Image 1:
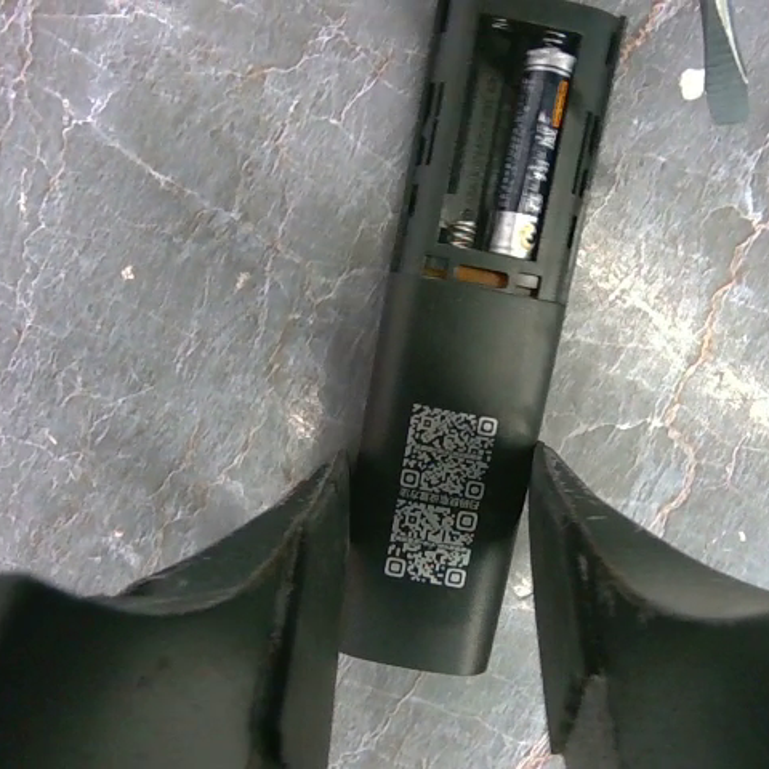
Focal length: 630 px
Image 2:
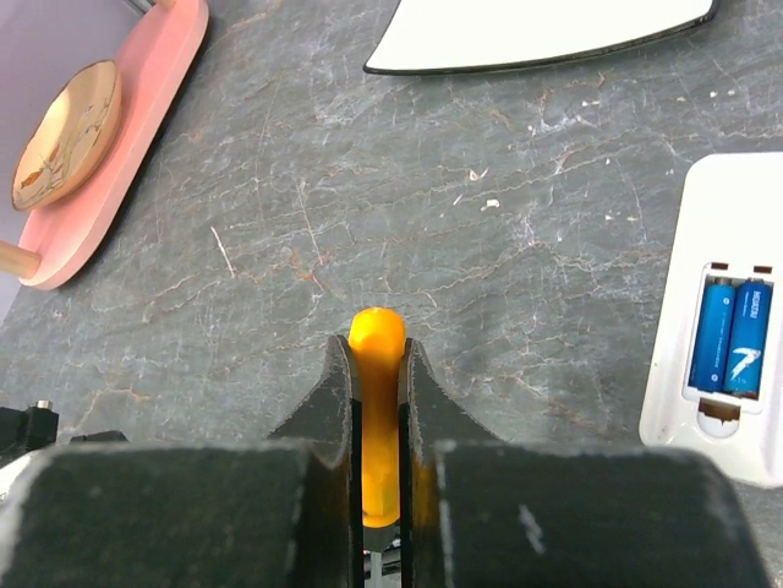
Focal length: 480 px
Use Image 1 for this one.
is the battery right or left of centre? right
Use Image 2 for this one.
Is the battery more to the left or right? right
